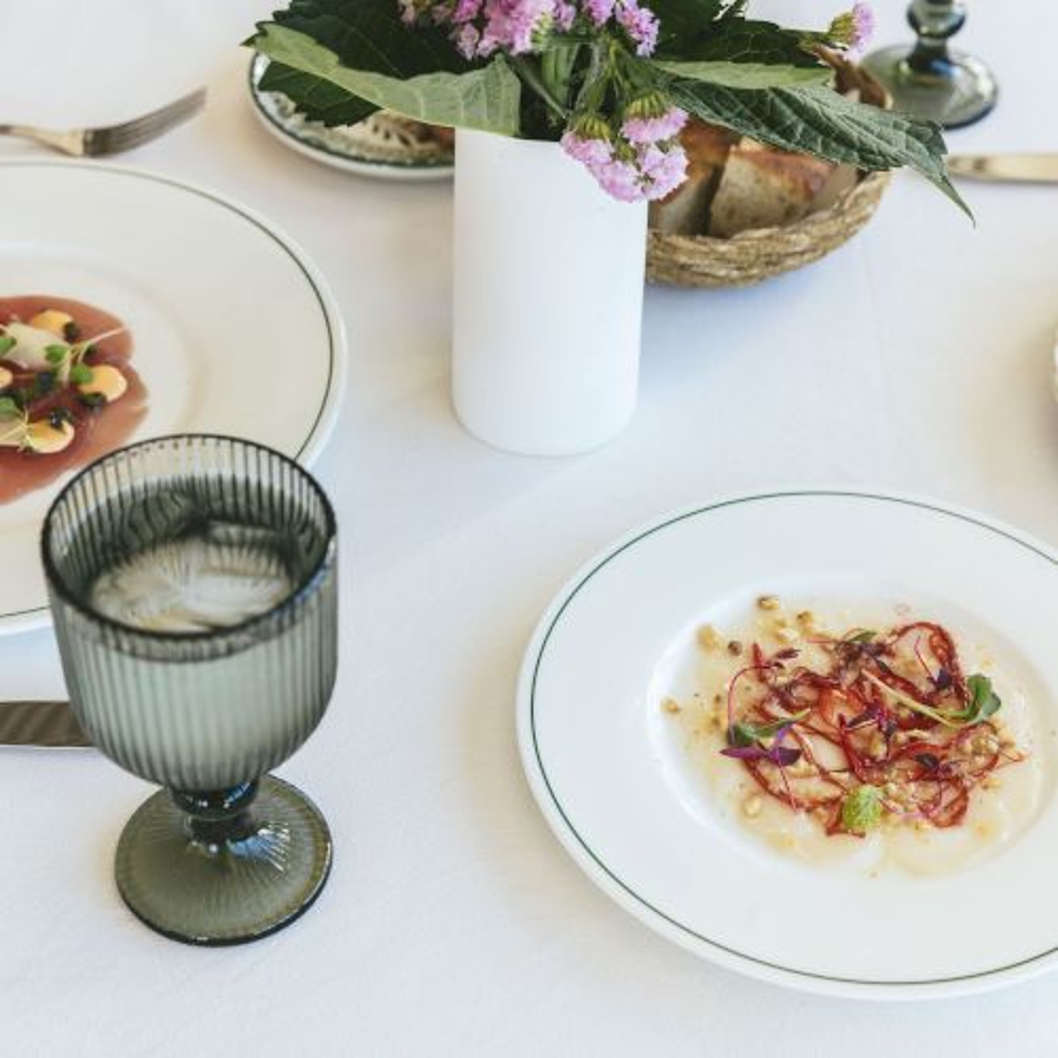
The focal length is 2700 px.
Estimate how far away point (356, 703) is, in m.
1.07
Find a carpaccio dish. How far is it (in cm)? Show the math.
Position in the image: (862, 737)
Endpoints: (663, 699), (1035, 783)
Span in the image = √((1035 − 663)² + (783 − 699)²) = 381 px
Real span ≈ 14.7 cm
Distance from the camera = focal length × real span / span in the image = 2700 × 14.7 / 381 = 104.2 cm
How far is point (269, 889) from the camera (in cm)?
99.6
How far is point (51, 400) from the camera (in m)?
1.17
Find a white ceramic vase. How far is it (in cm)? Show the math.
Position in the image: (542, 297)
Endpoints: (525, 140), (559, 453)
Span in the image = √((559 − 525)² + (453 − 140)²) = 315 px
Real span ≈ 13.2 cm
Distance from the camera = focal length × real span / span in the image = 2700 × 13.2 / 315 = 113.1 cm
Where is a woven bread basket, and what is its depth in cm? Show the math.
Position in the image: (773, 242)
Endpoints: (652, 282), (891, 104)
Span in the image = √((891 − 652)² + (282 − 104)²) = 298 px
Real span ≈ 13.6 cm
Distance from the camera = focal length × real span / span in the image = 2700 × 13.6 / 298 = 123.2 cm
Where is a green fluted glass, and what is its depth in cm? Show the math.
Position in the image: (204, 669)
Endpoints: (174, 436), (233, 940)
Span in the image = √((233 − 174)² + (940 − 436)²) = 507 px
Real span ≈ 17.1 cm
Distance from the camera = focal length × real span / span in the image = 2700 × 17.1 / 507 = 91.1 cm
